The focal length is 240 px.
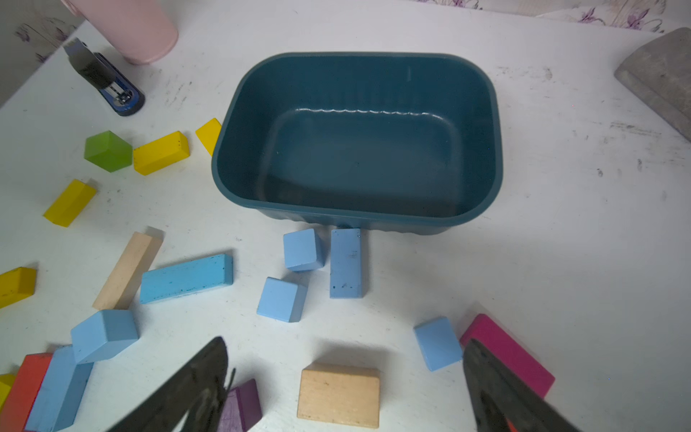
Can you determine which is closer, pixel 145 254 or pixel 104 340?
pixel 104 340

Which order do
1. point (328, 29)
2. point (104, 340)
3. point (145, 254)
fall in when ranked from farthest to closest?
1. point (328, 29)
2. point (145, 254)
3. point (104, 340)

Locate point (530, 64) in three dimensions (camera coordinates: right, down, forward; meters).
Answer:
(0.232, -0.176, 0.306)

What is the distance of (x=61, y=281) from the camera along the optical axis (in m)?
0.265

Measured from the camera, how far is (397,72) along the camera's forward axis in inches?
10.29

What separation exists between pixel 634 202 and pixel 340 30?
400 millimetres

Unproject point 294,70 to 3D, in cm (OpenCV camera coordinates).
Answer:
(-5.7, -14.8, 26.8)

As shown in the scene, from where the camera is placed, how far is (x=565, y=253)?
0.734ft

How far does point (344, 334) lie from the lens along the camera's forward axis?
0.218 metres

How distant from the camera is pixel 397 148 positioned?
27.7 centimetres

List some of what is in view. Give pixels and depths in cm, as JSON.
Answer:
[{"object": "blue blocks", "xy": [302, 249], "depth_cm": 22.2}, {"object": "pink block", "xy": [505, 347], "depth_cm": 19.0}]

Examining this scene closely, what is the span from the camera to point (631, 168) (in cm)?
24.6

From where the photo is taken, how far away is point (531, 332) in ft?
0.671

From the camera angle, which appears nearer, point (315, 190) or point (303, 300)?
point (303, 300)

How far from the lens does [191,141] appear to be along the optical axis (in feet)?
1.037

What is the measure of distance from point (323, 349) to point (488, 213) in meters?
0.200

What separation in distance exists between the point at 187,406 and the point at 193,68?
43.2 cm

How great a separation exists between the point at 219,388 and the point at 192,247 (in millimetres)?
212
